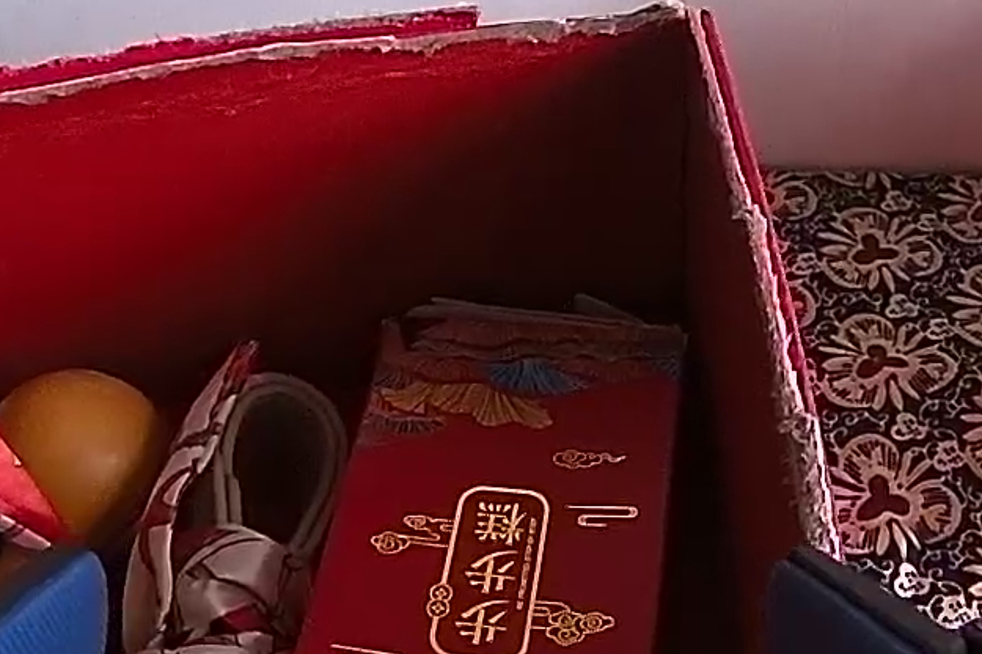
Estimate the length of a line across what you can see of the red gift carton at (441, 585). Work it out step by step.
Real size ≈ 8.0 cm
Edge pixels: (320, 573), (659, 609)
Apparent size = √((659 − 320)² + (609 − 573)²) = 341 px
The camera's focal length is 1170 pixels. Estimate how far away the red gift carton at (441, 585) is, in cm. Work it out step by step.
Depth = focal length × real size / apparent size = 1170 × 8.0 / 341 = 27.4 cm
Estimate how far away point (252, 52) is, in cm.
27.0
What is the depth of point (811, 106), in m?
0.40
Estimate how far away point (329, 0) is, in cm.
39.7
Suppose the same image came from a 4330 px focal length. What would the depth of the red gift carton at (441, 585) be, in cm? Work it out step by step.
Depth = focal length × real size / apparent size = 4330 × 8.0 / 341 = 101.6 cm
